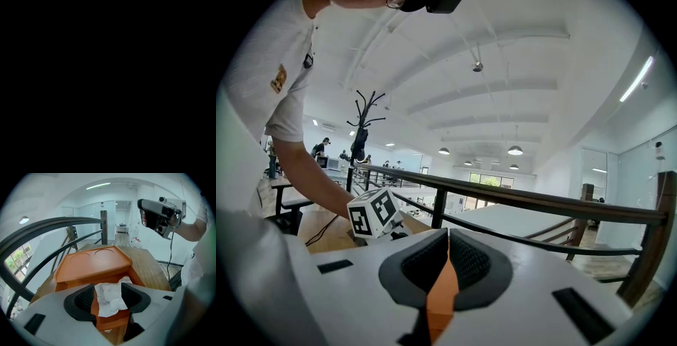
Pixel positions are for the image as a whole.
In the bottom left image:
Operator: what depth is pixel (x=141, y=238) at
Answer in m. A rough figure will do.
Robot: 1.78 m
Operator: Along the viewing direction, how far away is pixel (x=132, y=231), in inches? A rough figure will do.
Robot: 91 in
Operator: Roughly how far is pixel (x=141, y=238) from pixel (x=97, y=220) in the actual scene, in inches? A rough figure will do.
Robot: 73 in
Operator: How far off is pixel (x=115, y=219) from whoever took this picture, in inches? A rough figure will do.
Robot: 121 in
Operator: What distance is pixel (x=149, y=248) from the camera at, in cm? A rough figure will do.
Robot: 140 cm
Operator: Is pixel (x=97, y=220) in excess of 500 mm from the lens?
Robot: yes
